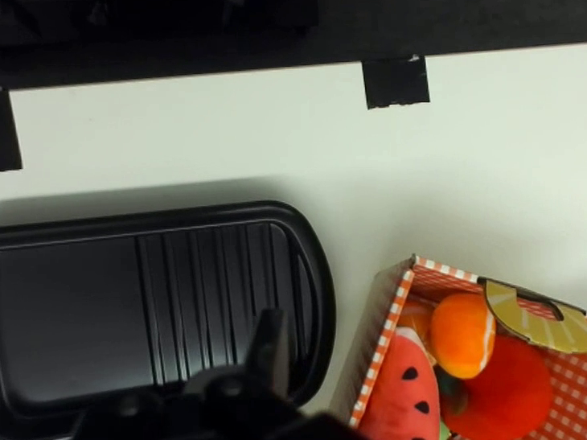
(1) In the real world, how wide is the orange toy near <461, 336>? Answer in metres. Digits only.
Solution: 0.042
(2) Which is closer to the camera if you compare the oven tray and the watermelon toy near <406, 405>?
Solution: watermelon toy
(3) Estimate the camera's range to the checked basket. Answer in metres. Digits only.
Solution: 0.408
